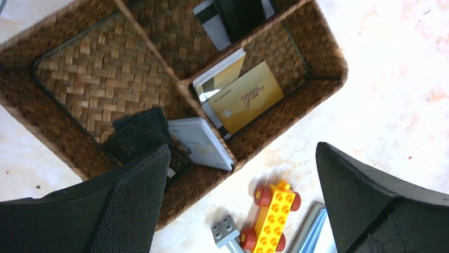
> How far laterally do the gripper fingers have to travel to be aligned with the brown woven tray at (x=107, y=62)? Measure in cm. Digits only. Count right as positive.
-14.6
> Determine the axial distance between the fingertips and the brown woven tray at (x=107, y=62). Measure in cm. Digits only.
12.9
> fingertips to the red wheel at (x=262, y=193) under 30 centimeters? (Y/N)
Y
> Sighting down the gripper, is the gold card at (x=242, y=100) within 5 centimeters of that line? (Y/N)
N
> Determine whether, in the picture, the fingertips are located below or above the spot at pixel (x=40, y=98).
below
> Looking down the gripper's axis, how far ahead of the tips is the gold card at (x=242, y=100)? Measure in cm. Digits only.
13.4
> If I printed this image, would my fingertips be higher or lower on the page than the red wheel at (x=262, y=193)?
higher
